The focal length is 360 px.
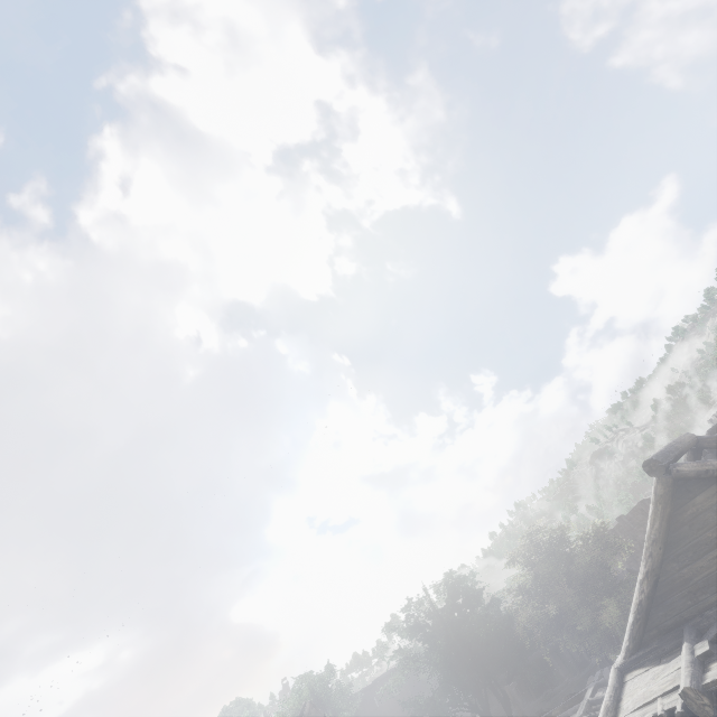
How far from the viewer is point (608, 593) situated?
23875mm

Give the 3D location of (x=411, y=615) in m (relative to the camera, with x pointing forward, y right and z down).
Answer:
(30.03, 4.46, 21.54)

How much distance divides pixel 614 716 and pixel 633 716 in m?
0.59

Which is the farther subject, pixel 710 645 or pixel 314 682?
pixel 314 682

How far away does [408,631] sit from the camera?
29359 millimetres

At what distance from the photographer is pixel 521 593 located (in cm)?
2697

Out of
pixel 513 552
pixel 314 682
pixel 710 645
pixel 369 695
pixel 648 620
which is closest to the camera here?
pixel 710 645

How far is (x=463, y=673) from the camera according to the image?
88.6 ft

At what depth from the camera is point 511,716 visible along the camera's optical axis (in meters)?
25.1

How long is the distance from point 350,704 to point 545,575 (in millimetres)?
19834

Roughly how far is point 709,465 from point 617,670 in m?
5.61

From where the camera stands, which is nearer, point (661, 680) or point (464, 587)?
point (661, 680)

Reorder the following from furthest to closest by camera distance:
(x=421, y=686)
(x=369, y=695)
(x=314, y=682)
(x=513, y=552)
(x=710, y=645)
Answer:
(x=421, y=686)
(x=369, y=695)
(x=314, y=682)
(x=513, y=552)
(x=710, y=645)

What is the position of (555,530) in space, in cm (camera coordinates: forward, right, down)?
(2478, 1359, 1189)

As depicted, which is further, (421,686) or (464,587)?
(421,686)

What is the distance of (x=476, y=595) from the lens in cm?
3012

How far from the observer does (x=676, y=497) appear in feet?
27.9

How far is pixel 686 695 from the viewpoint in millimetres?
6473

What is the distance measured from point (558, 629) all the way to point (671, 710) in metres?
20.1

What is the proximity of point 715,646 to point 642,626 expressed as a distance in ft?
5.46

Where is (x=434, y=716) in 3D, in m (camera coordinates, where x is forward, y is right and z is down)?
(25.80, 5.44, 25.76)

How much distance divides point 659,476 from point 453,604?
27.9 meters

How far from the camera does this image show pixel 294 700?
3241cm
